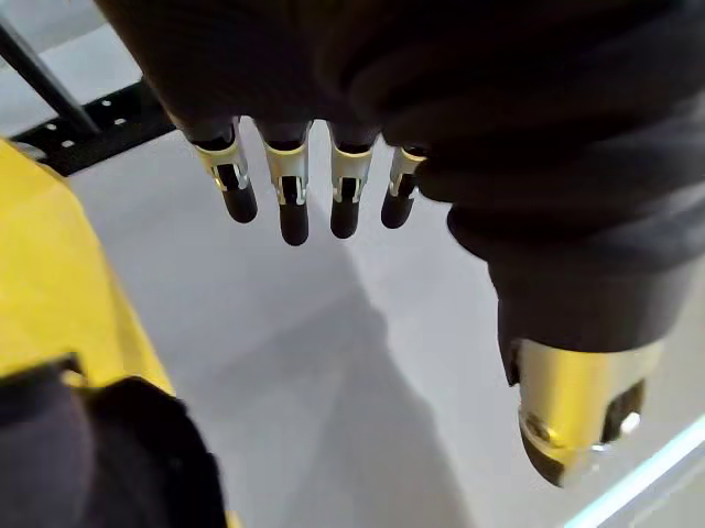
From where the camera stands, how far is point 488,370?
2.221ft

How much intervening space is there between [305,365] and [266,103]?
0.578 metres

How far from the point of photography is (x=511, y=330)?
9.5 centimetres

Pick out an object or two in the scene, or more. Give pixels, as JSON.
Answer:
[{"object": "housing", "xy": [104, 462]}]

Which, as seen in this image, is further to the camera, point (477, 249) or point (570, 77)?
point (477, 249)

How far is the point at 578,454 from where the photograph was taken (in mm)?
112

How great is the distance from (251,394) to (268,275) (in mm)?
212

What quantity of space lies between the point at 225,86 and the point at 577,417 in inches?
5.05

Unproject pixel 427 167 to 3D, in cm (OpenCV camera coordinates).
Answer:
(1.4, -2.3, 6.9)

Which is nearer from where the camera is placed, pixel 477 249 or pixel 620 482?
pixel 477 249

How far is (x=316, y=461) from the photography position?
585mm

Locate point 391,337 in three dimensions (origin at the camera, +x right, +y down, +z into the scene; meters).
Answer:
(0.060, 0.117, 0.648)

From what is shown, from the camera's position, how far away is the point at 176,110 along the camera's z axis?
75 mm

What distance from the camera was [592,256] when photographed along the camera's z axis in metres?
0.067

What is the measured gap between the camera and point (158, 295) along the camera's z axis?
0.579 meters

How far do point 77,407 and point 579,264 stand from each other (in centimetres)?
20.2

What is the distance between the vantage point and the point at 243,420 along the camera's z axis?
22.54 inches
